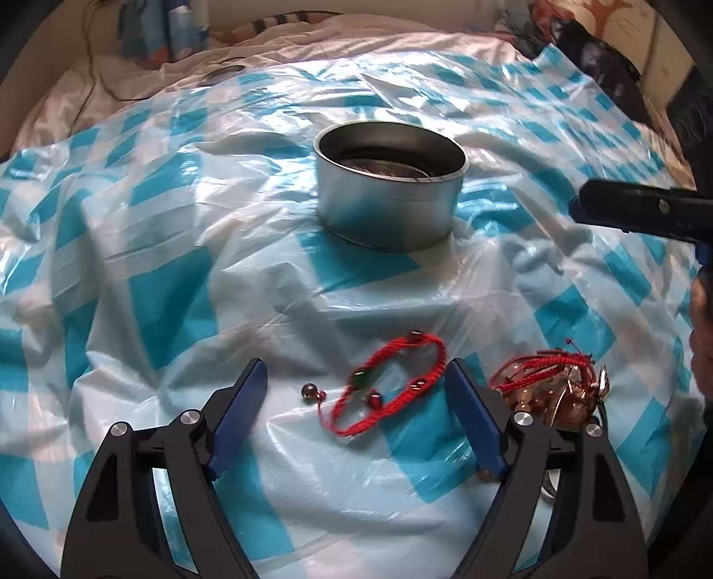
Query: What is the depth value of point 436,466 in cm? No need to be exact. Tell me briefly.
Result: Roughly 10 cm from the viewpoint.
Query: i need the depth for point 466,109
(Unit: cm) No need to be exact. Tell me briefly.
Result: Roughly 29 cm.
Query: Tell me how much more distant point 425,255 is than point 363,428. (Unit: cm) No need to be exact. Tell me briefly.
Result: Roughly 5 cm farther from the camera.
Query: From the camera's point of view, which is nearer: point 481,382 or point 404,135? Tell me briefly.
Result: Point 481,382, I think.
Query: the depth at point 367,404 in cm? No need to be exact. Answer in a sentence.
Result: It's about 11 cm away.
